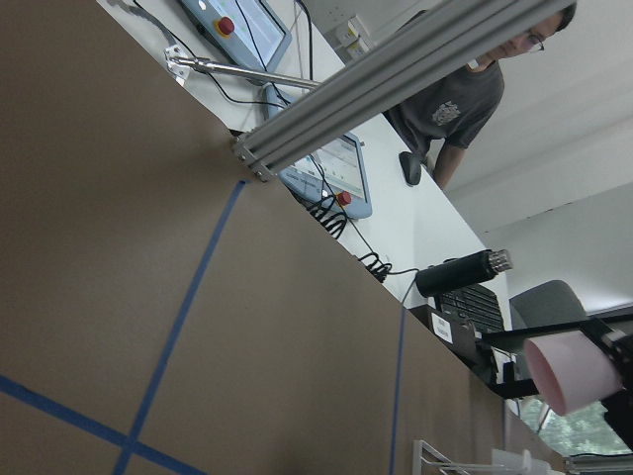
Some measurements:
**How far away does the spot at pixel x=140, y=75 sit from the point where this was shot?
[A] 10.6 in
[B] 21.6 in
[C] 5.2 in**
[B]

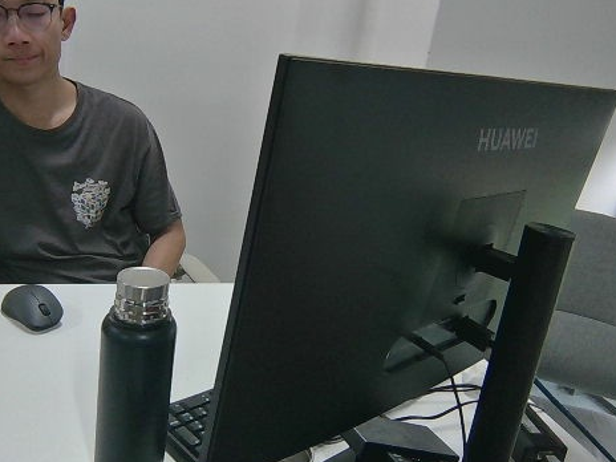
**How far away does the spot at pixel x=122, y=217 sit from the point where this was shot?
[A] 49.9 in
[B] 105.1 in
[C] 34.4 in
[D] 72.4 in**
[A]

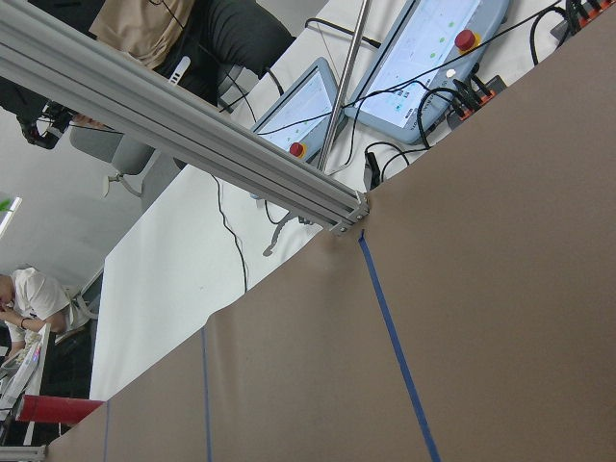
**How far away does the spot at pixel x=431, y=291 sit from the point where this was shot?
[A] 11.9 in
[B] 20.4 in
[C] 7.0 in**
[B]

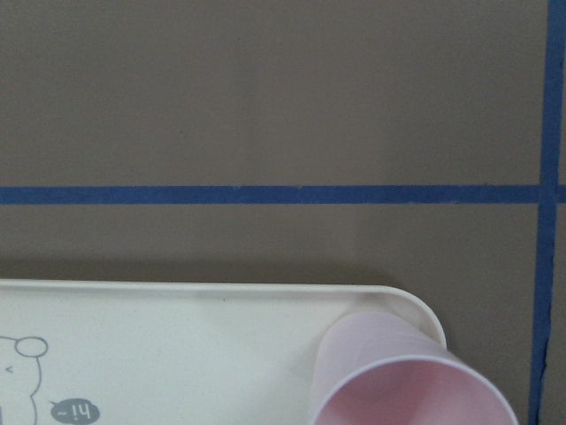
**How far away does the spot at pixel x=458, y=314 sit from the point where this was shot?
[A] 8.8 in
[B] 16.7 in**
[A]

